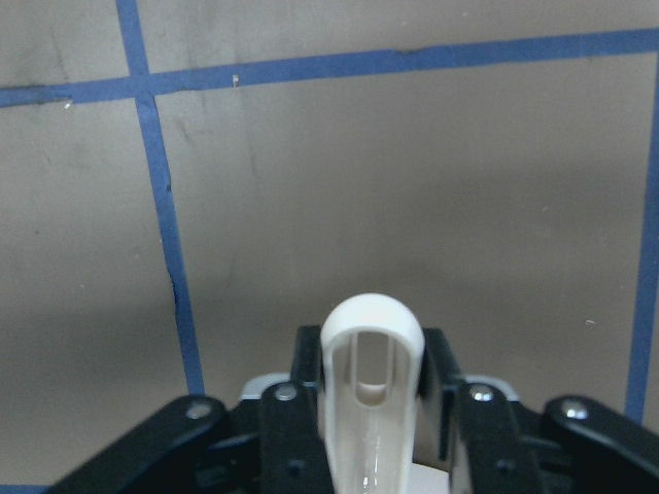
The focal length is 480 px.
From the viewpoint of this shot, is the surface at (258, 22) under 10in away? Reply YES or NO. YES
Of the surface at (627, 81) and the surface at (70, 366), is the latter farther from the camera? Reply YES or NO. YES
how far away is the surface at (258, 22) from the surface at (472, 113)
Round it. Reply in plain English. approx 4in
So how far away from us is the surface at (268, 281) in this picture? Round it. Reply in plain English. The camera is 10in from the surface at (268, 281).
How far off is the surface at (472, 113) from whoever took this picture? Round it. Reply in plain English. Estimated at 9in.
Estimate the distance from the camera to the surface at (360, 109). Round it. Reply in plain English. It's about 9in away.
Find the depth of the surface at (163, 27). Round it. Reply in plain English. Roughly 9in from the viewpoint.
